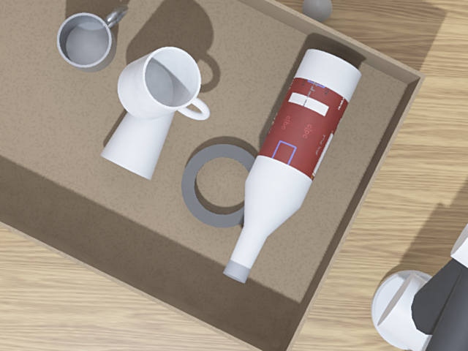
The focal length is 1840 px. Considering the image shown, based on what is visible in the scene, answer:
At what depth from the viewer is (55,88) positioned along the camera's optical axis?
243.7 centimetres

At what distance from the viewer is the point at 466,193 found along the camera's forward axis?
243.9cm

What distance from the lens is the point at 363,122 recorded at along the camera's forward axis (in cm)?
243.7

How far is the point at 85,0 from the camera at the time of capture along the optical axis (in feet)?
8.000

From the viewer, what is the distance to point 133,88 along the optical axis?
2.306 meters

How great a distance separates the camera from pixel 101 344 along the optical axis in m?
2.438

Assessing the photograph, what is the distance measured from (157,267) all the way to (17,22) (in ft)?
1.228

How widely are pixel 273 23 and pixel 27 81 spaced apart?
335mm

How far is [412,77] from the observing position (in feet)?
7.625

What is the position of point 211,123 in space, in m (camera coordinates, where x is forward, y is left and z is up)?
(2.437, 0.030, 0.068)

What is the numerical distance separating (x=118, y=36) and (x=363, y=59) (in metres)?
0.326

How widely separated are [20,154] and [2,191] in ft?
0.181

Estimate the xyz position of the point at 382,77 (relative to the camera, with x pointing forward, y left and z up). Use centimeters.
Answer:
(243.8, -19.6, 13.0)

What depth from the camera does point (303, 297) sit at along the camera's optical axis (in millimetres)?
2436
